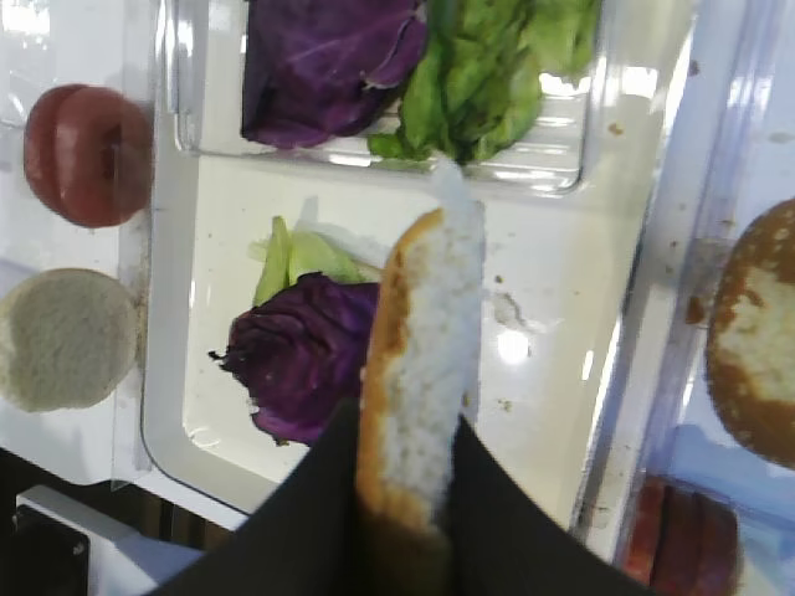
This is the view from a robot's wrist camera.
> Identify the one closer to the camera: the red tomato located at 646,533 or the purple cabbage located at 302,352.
the red tomato
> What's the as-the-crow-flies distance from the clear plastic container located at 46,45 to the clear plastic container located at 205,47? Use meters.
0.130 metres
